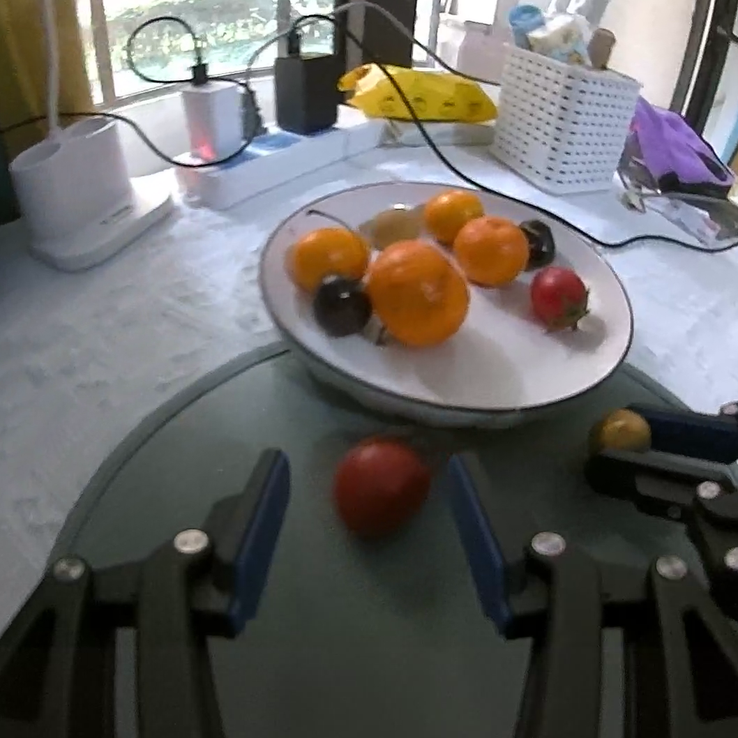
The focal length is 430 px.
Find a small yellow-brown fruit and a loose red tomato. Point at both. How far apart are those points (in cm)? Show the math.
Small yellow-brown fruit: pixel (619, 430), depth ≈ 13.3 cm
Loose red tomato: pixel (379, 488), depth ≈ 12.4 cm
Offset across the image ≈ 8.9 cm
Depth offset = 13.3 - 12.4 = 0.9 cm
Total distance = sqrt(offset across the image^2 + depth offset^2) = sqrt(8.9^2 + 0.9^2) = 8.9 cm
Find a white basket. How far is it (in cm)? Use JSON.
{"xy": [563, 122], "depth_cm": 27.0}
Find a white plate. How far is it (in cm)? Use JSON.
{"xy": [508, 370], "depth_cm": 18.0}
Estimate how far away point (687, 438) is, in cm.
12.8
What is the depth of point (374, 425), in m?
0.17
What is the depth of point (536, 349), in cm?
18.9
